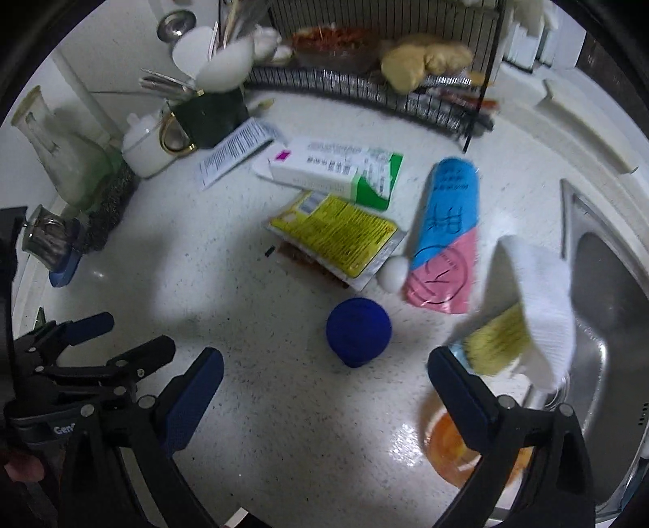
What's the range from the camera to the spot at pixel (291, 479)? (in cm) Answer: 13.8 centimeters
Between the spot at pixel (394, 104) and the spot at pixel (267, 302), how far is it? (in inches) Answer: 9.8 inches
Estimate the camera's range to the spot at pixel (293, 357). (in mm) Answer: 171 millimeters
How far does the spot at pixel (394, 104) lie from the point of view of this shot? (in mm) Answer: 220 millimeters
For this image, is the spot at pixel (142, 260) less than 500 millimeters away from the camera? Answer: Yes
